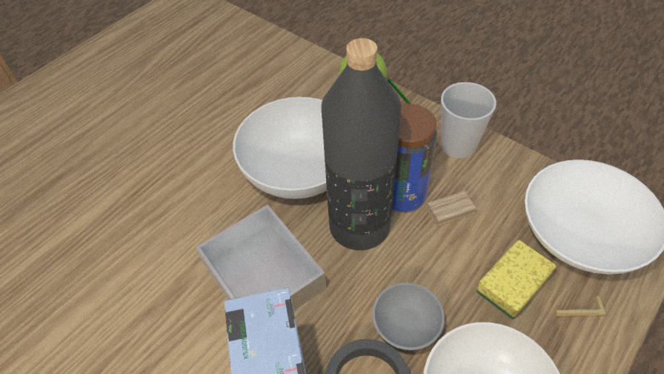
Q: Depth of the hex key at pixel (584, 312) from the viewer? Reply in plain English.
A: 0.679 m.
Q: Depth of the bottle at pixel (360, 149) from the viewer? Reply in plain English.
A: 0.587 m.
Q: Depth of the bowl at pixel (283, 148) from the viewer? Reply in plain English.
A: 0.866 m.
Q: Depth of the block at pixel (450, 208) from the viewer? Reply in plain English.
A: 0.768 m.
